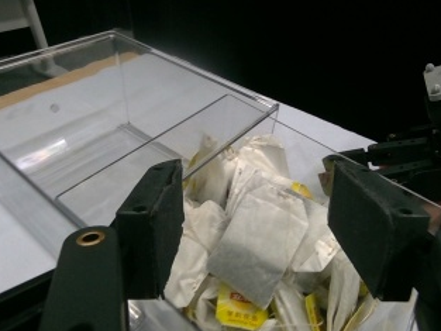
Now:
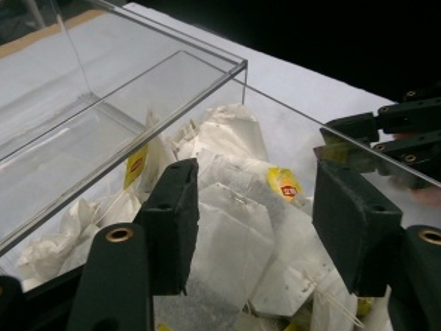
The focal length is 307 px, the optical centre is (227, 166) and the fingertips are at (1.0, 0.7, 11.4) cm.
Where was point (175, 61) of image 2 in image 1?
[224, 102]
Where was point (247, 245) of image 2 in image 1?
[289, 226]
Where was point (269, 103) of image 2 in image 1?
[292, 137]
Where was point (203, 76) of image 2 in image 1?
[247, 114]
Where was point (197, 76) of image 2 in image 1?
[242, 114]
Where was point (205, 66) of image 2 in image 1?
[248, 107]
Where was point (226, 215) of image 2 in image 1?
[273, 206]
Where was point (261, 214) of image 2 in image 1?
[298, 205]
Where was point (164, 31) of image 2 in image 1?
[209, 77]
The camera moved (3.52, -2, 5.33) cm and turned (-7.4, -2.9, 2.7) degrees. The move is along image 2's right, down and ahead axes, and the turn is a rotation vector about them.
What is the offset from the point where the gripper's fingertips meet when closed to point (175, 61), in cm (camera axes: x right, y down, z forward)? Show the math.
Match in image 1: (224, 102)
Lens distortion: small
With the camera's turn undone = (224, 102) rotated by (7.4, 2.9, -2.7) degrees = (236, 59)
Disparity in x = 236 - 175 = 61 px
Pixels from centre = 236 - 227 = 9 px
Depth = (focal length · move right - pixels from centre · move ahead) / disparity = (307 · 3.52 - 9 · 5.33) / 61 = (1080.64 - 47.97) / 61 = 1032.67 / 61 = 16.9 cm
Right of the camera = (x - centre x) · depth / focal length = (175 - 227) · 16.9 / 307 = -2.9 cm
Down from the camera = (y - centre y) · depth / focal length = (61 - 166) · 16.9 / 307 = -5.8 cm
From the fingertips = (right, down, depth) - fingertips = (-2.9, -5.8, 16.9) - (1.0, 0.7, 11.4) = (-3.9, -6.5, 5.5) cm
Would closing now pinch that exact spot? no
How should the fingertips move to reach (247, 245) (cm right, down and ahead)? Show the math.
Match in image 1: (289, 226)
Lens distortion: small
With the camera's turn undone = (289, 226) rotated by (7.4, 2.9, -2.7) degrees = (306, 183)
Disparity in y = 183 - 245 = -62 px
Pixels from centre = 183 - 166 = 17 px
Depth = (focal length · move down - pixels from centre · move ahead) / disparity = (307 · (-2) - 17 · 5.33) / (-62) = (-614 - 90.61) / (-62) = -704.61 / (-62) = 11.4 cm
Right of the camera = (x - centre x) · depth / focal length = (247 - 227) · 11.4 / 307 = 0.7 cm
Down from the camera = (y - centre y) · depth / focal length = (245 - 166) · 11.4 / 307 = 2.9 cm
From the fingertips = (right, down, depth) - fingertips = (0.7, 2.9, 11.4) - (1.0, 0.7, 11.4) = (-0.3, 2.2, 0.0) cm
Would closing now pinch that exact spot? no
